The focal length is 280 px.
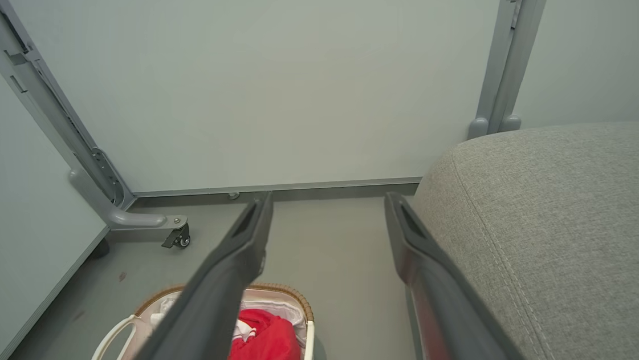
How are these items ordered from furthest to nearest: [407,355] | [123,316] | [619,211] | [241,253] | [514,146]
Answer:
[123,316] > [407,355] > [514,146] > [619,211] > [241,253]

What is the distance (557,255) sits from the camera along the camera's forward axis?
0.217 m

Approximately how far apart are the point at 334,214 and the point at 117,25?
2.101 ft

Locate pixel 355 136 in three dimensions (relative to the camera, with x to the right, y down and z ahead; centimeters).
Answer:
(8.7, -10.4, 66.3)

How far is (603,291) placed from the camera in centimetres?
18.6

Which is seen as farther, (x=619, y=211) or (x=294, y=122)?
(x=294, y=122)

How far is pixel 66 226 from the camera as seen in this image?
602 millimetres

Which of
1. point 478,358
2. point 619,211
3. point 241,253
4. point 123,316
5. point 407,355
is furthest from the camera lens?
point 123,316

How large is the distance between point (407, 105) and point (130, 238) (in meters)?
0.821

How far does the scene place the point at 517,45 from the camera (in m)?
0.524

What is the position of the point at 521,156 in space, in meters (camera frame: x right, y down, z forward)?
(0.229, -0.027, 0.313)

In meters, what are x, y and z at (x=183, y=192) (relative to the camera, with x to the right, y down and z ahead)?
(-0.397, 0.037, 0.810)

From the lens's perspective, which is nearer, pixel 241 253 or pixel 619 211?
pixel 241 253

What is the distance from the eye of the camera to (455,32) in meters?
0.517

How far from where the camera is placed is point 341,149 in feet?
2.261

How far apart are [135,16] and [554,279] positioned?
2.428ft

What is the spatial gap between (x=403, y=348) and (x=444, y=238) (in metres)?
0.286

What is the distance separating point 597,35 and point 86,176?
3.644 feet

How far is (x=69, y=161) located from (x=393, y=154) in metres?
0.754

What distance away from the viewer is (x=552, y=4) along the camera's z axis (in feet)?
1.556

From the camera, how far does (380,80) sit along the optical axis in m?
0.580

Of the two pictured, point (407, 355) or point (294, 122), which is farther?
point (294, 122)

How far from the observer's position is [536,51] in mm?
524
